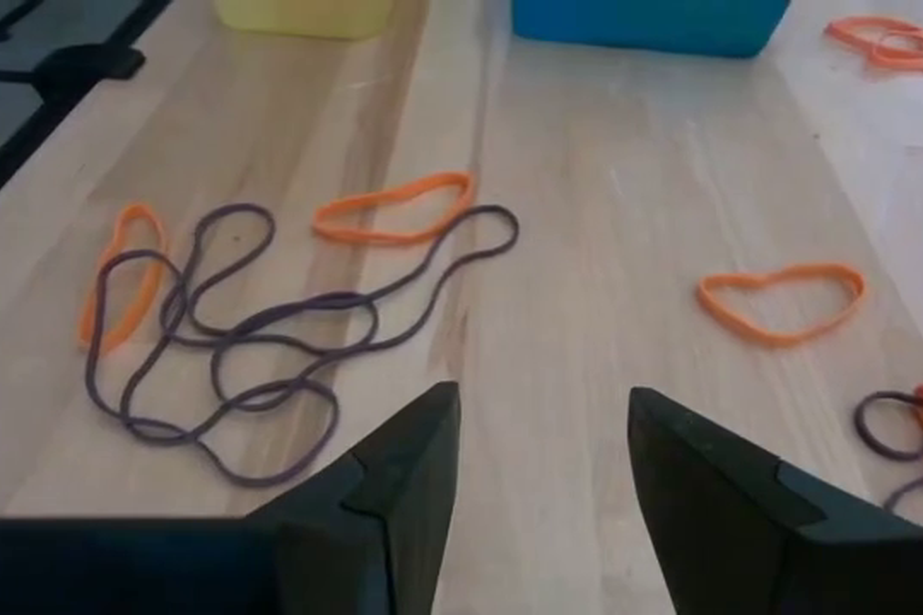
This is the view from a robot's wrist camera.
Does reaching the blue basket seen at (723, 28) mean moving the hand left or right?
right
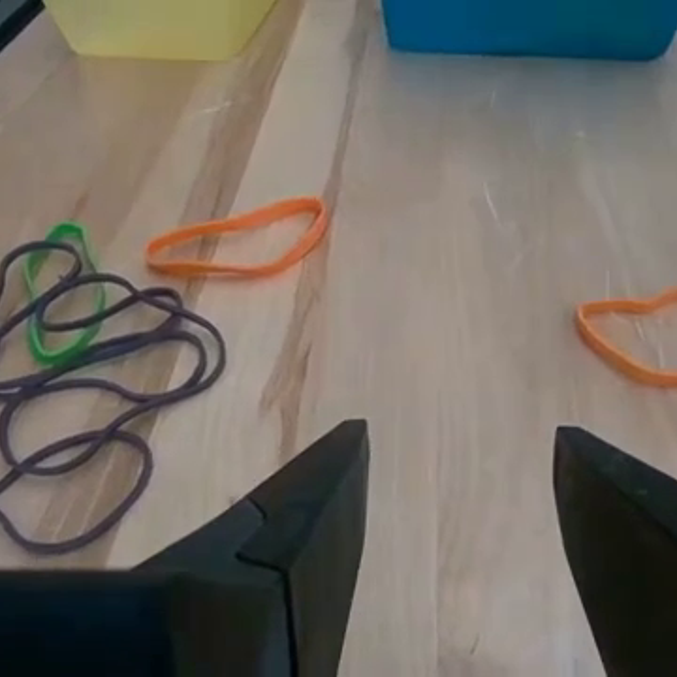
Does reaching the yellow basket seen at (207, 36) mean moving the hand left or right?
left
